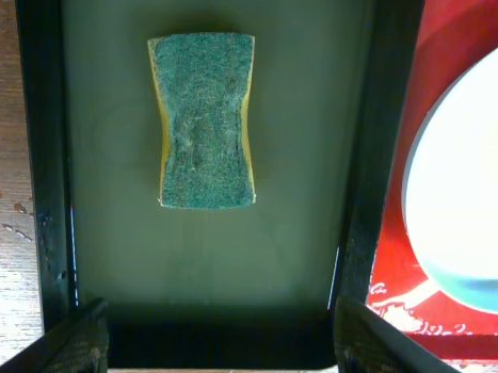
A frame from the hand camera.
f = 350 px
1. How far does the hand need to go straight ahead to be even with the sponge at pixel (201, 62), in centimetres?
approx. 11.7 cm
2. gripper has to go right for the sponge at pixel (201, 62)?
no
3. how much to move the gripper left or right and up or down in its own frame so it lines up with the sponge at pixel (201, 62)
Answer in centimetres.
left 1.2 cm / up 5.4 cm
